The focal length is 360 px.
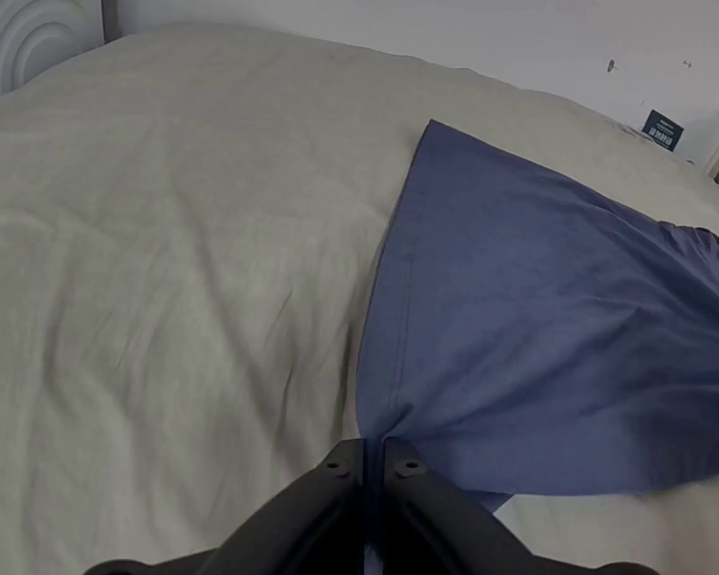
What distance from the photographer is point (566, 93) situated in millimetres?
870

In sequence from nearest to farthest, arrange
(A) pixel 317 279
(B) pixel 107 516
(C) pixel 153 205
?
(B) pixel 107 516 < (A) pixel 317 279 < (C) pixel 153 205

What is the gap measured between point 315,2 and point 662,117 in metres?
1.17

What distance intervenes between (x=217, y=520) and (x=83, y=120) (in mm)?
505

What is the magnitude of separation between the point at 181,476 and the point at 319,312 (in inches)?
5.35

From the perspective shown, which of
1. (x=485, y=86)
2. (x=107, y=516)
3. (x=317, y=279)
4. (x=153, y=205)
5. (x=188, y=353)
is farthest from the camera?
(x=485, y=86)

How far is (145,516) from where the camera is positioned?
14.1 centimetres

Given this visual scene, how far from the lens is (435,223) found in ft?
0.98

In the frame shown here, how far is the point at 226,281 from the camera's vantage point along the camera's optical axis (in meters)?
0.24

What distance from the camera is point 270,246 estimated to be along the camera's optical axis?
0.894 feet

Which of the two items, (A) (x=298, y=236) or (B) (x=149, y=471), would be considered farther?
(A) (x=298, y=236)

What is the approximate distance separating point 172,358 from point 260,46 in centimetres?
74.6

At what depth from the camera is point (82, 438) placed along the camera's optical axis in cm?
15.6

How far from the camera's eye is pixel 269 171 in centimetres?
33.3

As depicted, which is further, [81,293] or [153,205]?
[153,205]

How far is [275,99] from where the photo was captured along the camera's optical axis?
45.0 centimetres

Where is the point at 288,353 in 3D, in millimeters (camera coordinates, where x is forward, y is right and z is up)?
(219, -45, -41)

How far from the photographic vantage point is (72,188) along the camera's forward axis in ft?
0.91

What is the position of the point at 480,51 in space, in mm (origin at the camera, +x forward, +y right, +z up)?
(837, 336, 672)

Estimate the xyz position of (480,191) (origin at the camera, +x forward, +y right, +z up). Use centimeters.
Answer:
(34.5, 12.4, 9.9)

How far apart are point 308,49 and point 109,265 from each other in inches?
27.88

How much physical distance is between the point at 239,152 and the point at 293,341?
0.23 meters

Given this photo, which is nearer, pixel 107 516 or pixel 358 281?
pixel 107 516
